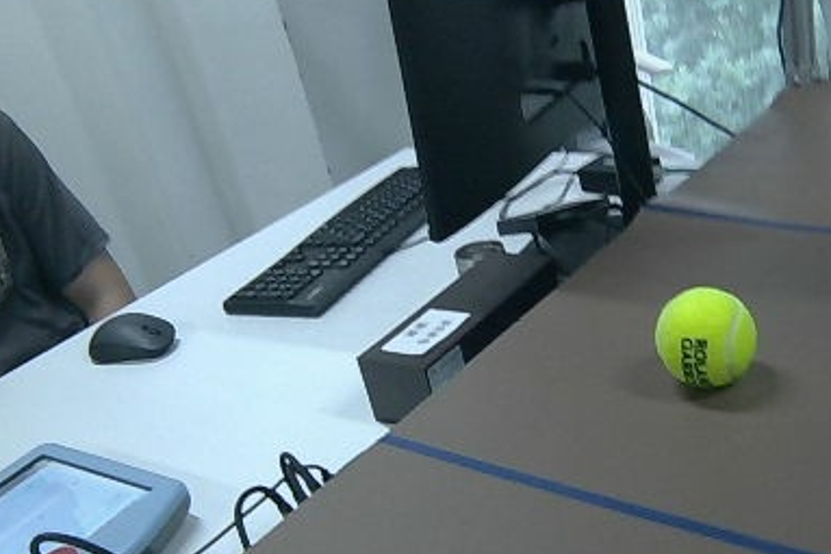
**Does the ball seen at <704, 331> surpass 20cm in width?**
Nope

